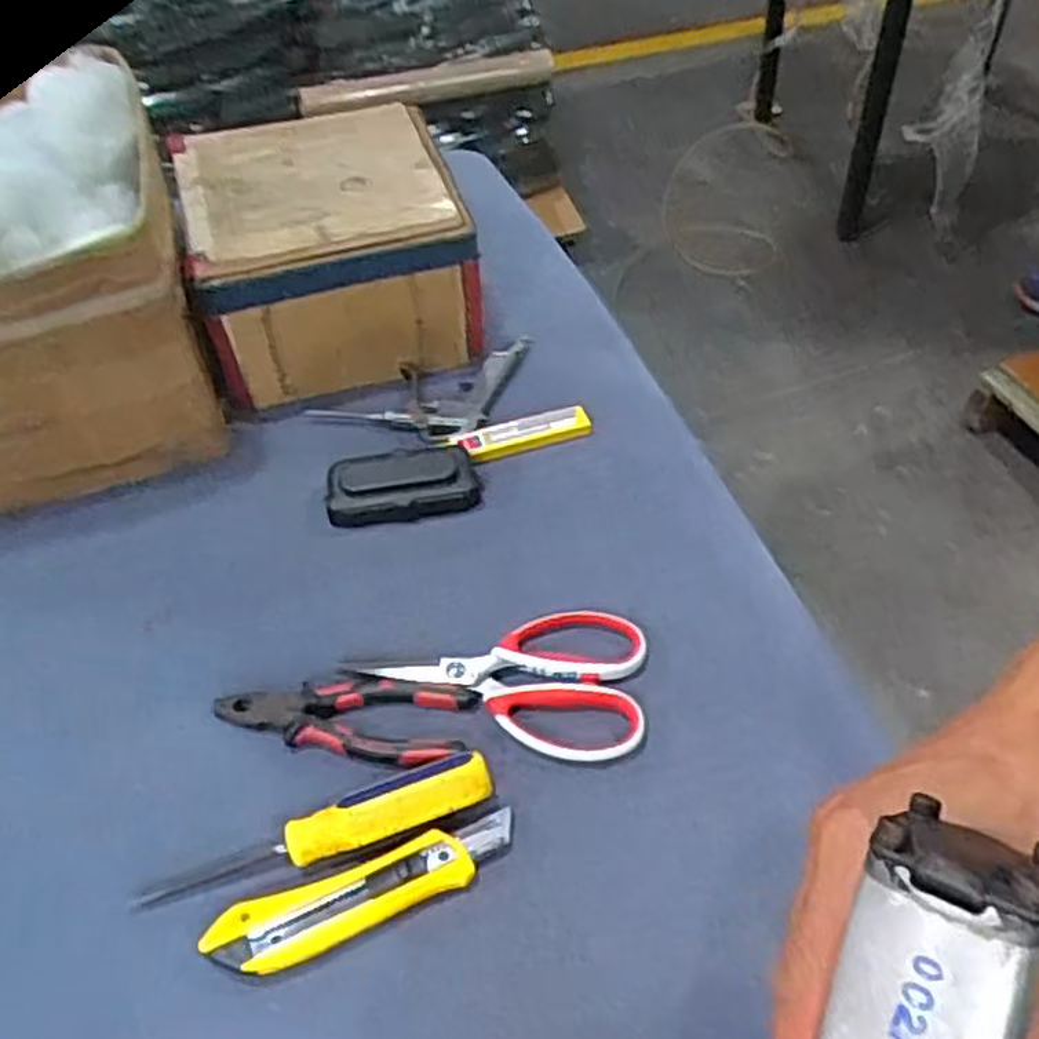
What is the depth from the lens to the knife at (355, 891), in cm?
48.6
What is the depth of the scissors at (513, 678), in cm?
57.3
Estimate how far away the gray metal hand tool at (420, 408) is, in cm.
76.4
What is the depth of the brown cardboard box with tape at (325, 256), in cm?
77.9
